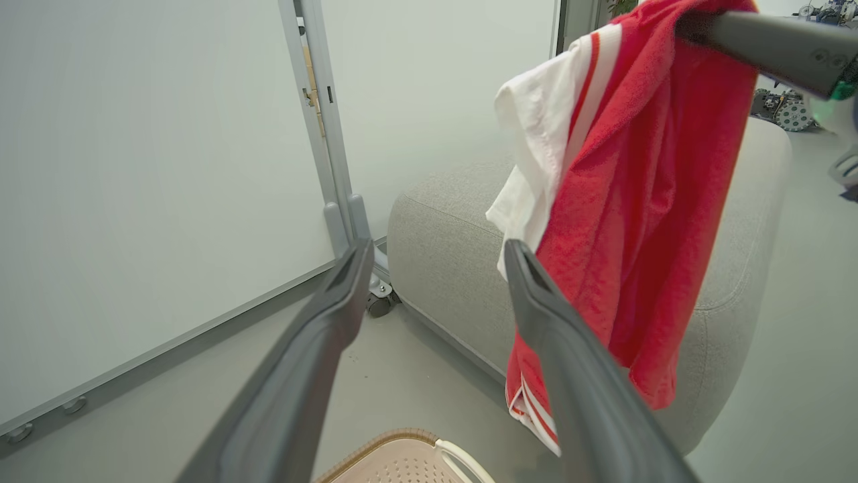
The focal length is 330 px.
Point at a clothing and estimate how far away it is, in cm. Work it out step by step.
Position in the image: (633, 188)
Opposite edges: (517, 156), (721, 209)
Apparent size = √((721 − 517)² + (209 − 156)²) = 211 px
Physical size ≈ 10.3 cm
Depth = focal length × physical size / apparent size = 330 × 10.3 / 211 = 16.1 cm
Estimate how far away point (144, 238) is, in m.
0.564
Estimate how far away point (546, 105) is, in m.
0.142
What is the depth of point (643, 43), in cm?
13.4
